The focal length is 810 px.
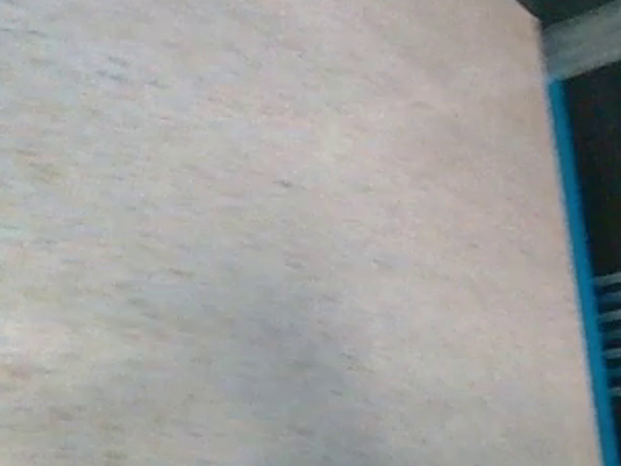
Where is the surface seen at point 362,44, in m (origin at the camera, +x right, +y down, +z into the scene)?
(0.035, -0.123, 0.528)

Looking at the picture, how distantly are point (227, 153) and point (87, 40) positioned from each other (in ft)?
0.27

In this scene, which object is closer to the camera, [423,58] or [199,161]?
[199,161]

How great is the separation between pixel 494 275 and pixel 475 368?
87mm

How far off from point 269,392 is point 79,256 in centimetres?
11.2

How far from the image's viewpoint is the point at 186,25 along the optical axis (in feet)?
1.33

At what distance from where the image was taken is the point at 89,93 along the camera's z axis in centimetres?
35.1

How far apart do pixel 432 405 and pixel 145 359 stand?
0.21 meters

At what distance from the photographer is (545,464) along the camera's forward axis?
0.59 m

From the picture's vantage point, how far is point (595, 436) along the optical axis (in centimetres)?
67.5

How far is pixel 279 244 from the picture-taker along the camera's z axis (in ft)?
1.37

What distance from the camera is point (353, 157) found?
490 millimetres

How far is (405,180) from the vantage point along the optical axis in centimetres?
52.9

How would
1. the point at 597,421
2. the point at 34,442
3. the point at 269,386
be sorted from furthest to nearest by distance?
the point at 597,421, the point at 269,386, the point at 34,442

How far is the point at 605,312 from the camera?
76.2cm

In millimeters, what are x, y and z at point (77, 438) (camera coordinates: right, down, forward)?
(-83, 75, 307)

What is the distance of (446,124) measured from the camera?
59.6 cm

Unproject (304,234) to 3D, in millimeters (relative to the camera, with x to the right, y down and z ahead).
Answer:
(-2, 1, 435)

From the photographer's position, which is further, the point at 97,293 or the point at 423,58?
the point at 423,58

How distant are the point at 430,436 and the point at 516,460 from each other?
0.368 feet

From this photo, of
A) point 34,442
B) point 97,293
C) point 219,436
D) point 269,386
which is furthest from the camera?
point 269,386

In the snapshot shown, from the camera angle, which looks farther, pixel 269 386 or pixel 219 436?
pixel 269 386

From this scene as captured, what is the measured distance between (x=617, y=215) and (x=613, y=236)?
0.85 inches
